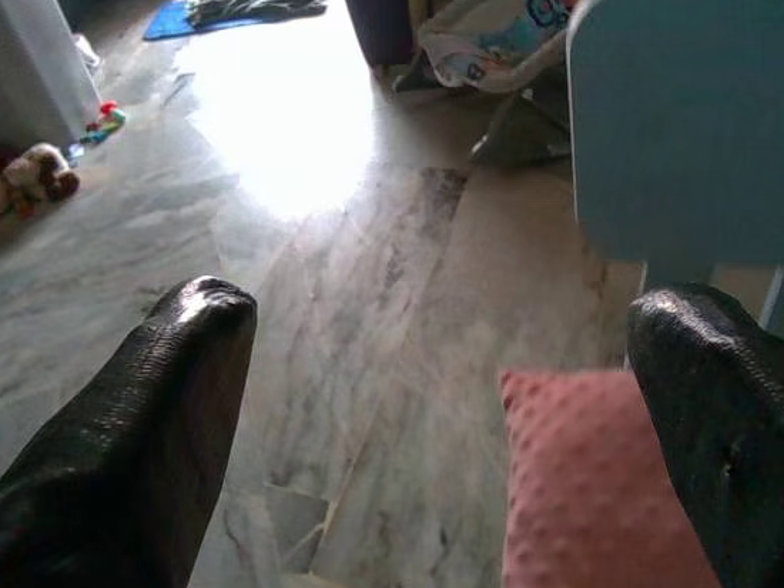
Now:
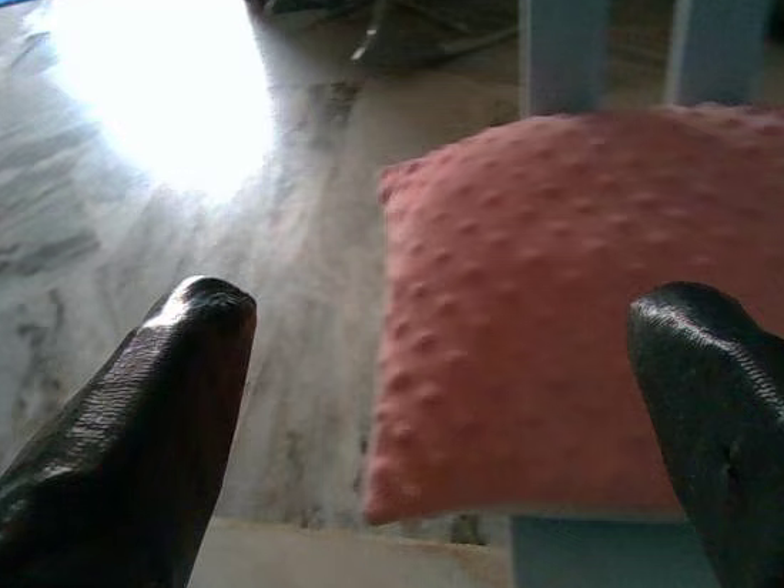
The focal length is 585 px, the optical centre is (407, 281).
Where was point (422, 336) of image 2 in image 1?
[540, 570]
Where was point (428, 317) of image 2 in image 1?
[545, 553]
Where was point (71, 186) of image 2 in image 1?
[210, 236]
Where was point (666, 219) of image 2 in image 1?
hidden
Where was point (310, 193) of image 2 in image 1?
[416, 281]
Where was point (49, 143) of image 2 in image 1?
[193, 189]
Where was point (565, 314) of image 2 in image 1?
[645, 582]
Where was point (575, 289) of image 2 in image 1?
[655, 563]
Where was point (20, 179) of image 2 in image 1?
[167, 222]
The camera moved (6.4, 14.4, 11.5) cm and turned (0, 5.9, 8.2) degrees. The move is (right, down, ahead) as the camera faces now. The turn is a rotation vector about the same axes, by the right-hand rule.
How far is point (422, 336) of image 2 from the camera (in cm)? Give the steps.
Match in image 1: (540, 570)
Lens distortion: small
Corrected for the turn = (540, 570) rotated by (0, -5.9, -8.2) degrees = (517, 547)
Disparity in y = 547 - 336 = 211 px
Pixels from centre = 547 - 281 = 266 px
Depth = (focal length × move down - pixels from centre × move ahead) / disparity = (585 × 14.4 - 266 × 11.5) / 211 = (8424 - 3059) / 211 = 5365 / 211 = 25.4 cm
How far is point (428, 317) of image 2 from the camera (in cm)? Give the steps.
Match in image 1: (545, 553)
Lens distortion: small
Corrected for the turn = (545, 553) rotated by (0, -5.9, -8.2) degrees = (519, 529)
Disparity in y = 529 - 317 = 212 px
Pixels from centre = 529 - 281 = 248 px
Depth = (focal length × move down - pixels from centre × move ahead) / disparity = (585 × 14.4 - 248 × 11.5) / 212 = (8424 - 2852) / 212 = 5572 / 212 = 26.3 cm
